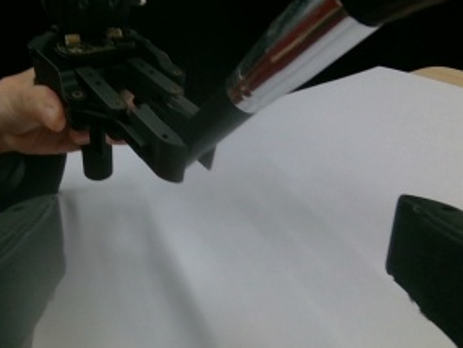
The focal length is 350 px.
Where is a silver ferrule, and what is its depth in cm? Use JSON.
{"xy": [314, 33], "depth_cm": 9.2}
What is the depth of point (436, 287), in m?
0.078
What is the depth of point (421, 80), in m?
0.466
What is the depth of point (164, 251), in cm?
29.1
